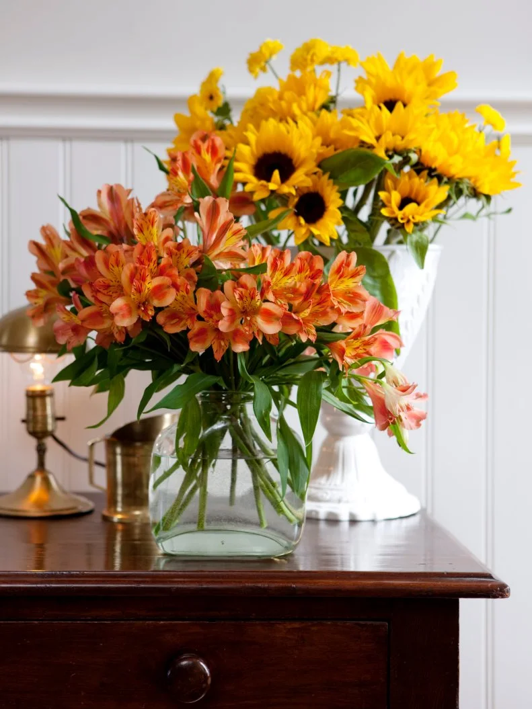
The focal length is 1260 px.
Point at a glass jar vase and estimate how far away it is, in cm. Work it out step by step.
Location: (222, 486)
Opposite edges: (198, 396), (249, 556)
Apparent size = √((249 − 198)² + (556 − 396)²) = 168 px
Actual size ≈ 16.3 cm
Depth = focal length × actual size ÷ apparent size = 1260 × 16.3 ÷ 168 = 122.2 cm
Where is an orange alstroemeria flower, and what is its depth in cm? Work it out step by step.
Location: (142, 288)
Opposite edges: (130, 326), (155, 246)
Apparent size = √((155 − 130)² + (326 − 246)²) = 84 px
Actual size ≈ 7.4 cm
Depth = focal length × actual size ÷ apparent size = 1260 × 7.4 ÷ 84 = 111.0 cm
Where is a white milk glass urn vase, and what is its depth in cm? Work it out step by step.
Location: (351, 438)
Opposite edges: (342, 519), (432, 244)
Apparent size = √((432 − 342)² + (519 − 244)²) = 289 px
Actual size ≈ 32.0 cm
Depth = focal length × actual size ÷ apparent size = 1260 × 32.0 ÷ 289 = 139.5 cm
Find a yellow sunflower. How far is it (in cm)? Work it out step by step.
Location: (403, 80)
Opposite edges: (354, 82), (455, 79)
Apparent size = √((455 − 354)² + (82 − 79)²) = 101 px
Actual size ≈ 10.5 cm
Depth = focal length × actual size ÷ apparent size = 1260 × 10.5 ÷ 101 = 131.0 cm
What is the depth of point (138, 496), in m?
1.411
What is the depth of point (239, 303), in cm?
112.1
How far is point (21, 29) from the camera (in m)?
1.635
